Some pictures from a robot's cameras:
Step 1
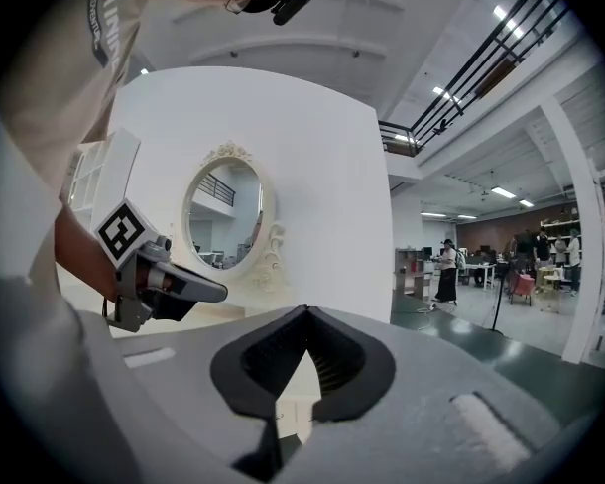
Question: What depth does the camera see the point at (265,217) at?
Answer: 63.9 centimetres

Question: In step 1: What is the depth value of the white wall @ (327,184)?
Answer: 69.6 centimetres

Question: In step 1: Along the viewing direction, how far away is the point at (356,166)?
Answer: 70.8 centimetres

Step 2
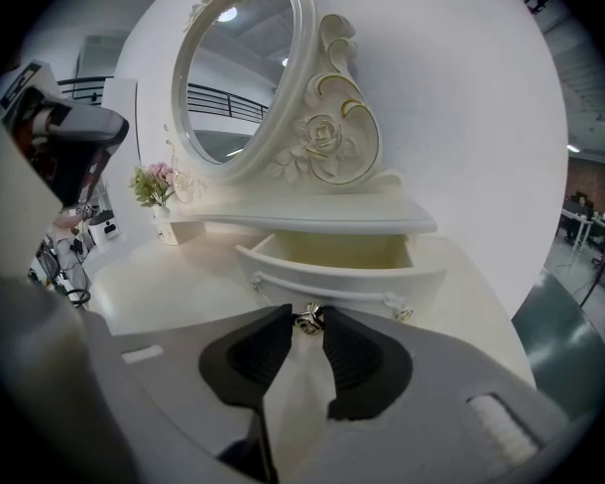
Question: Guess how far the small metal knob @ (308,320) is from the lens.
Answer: 10.2 centimetres

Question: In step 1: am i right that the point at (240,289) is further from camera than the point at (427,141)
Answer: no

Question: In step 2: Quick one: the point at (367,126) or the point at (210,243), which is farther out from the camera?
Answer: the point at (210,243)

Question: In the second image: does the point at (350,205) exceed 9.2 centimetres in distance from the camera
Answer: yes

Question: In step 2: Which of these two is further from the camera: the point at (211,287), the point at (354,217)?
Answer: the point at (211,287)

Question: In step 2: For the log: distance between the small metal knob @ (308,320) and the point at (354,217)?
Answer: 9.2 centimetres

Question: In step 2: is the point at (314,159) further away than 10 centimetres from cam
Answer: yes

